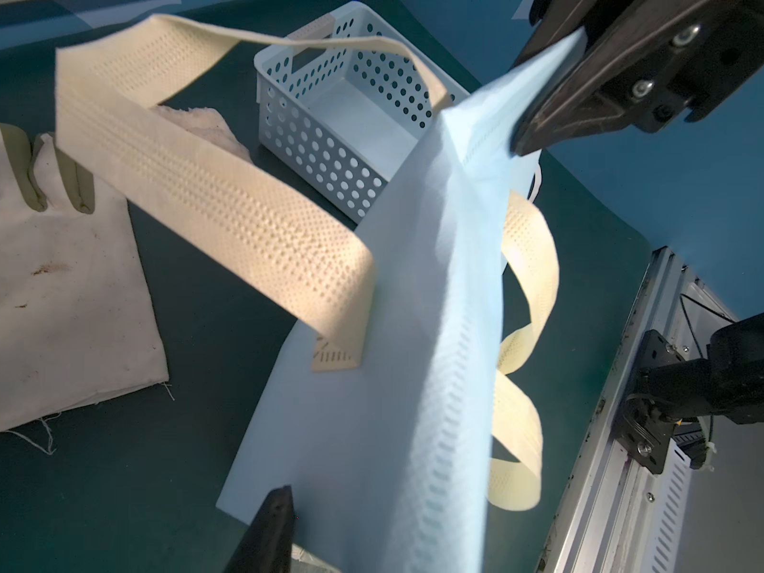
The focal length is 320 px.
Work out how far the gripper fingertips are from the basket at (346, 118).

About 44.4 cm.

